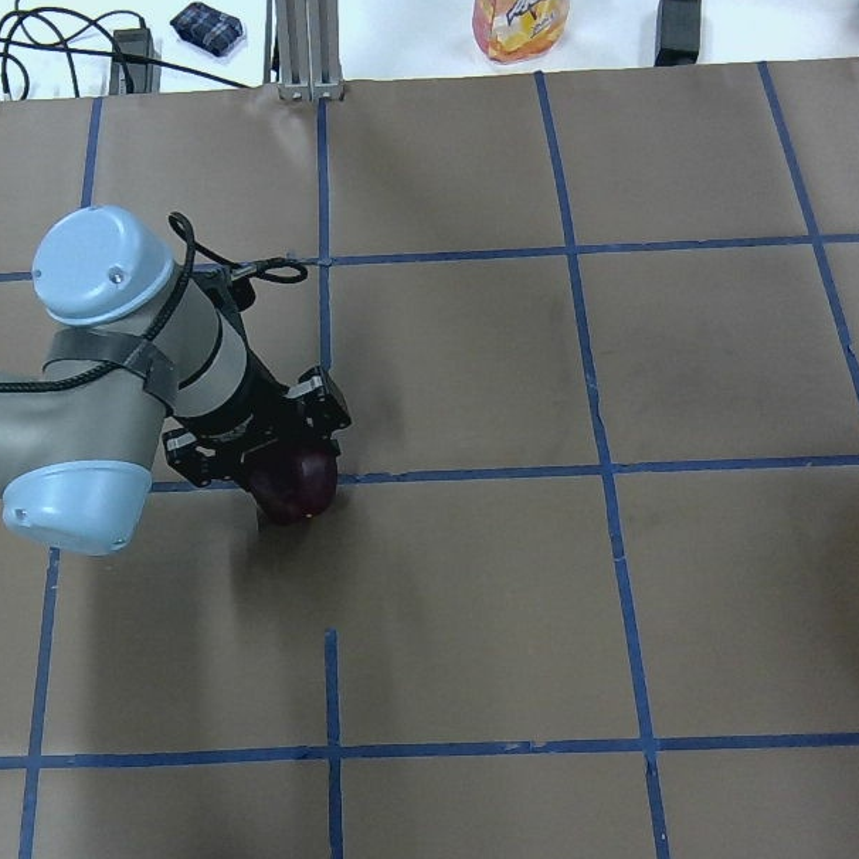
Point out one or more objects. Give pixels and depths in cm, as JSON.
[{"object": "dark blue checkered pouch", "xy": [203, 26], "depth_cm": 121.1}, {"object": "orange drink bottle", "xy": [508, 23], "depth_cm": 114.6}, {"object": "aluminium frame post", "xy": [309, 64], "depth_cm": 102.6}]
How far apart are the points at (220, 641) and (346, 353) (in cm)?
30.2
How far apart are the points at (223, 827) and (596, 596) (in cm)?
35.7
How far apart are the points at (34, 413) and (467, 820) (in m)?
0.45
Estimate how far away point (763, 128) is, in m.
1.02
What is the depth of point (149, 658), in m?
0.83
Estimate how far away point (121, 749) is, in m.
0.80
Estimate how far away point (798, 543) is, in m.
0.83
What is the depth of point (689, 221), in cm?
98.0
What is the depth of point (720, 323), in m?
0.93
